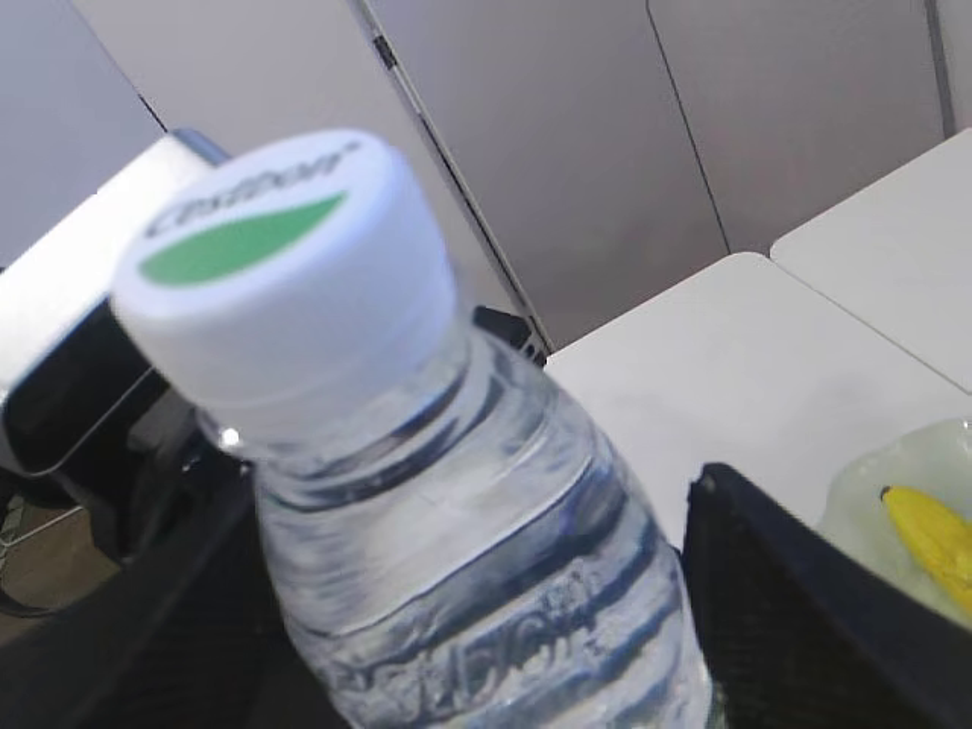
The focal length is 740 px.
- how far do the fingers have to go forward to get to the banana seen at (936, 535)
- 22.6 cm
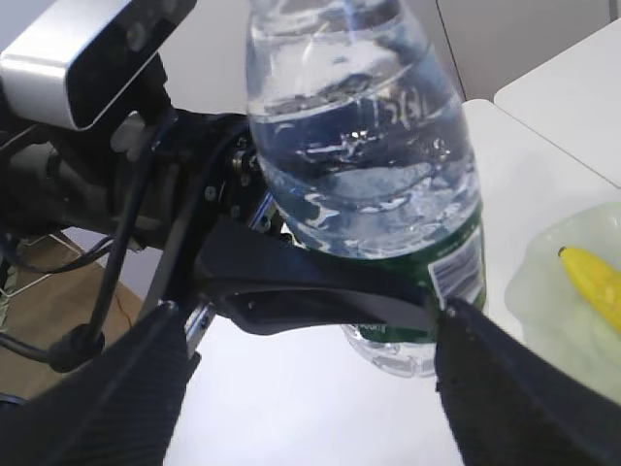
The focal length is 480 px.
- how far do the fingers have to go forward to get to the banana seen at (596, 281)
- 24.6 cm
